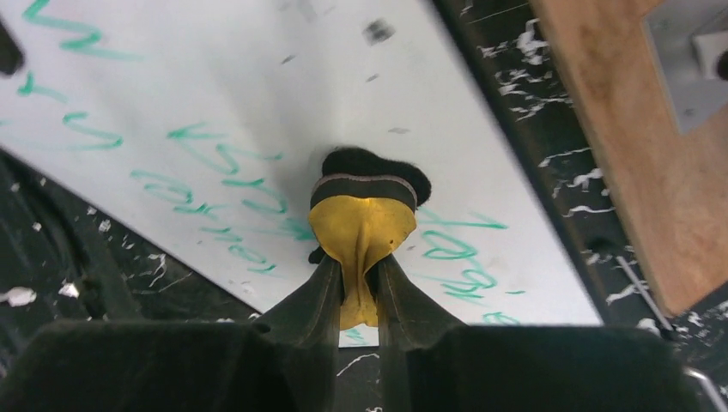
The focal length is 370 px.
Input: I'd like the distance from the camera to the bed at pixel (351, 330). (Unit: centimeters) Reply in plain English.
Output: I can't find the bed in this picture.
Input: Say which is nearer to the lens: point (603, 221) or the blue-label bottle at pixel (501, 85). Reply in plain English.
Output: I can't tell, because I don't see any blue-label bottle.
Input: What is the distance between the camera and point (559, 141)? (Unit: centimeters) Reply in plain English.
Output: The depth is 28.7 centimeters.
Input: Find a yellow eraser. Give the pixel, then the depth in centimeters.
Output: (363, 224), 12.1 centimeters
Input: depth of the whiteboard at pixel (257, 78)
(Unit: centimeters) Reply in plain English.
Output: 11.8 centimeters from the camera.
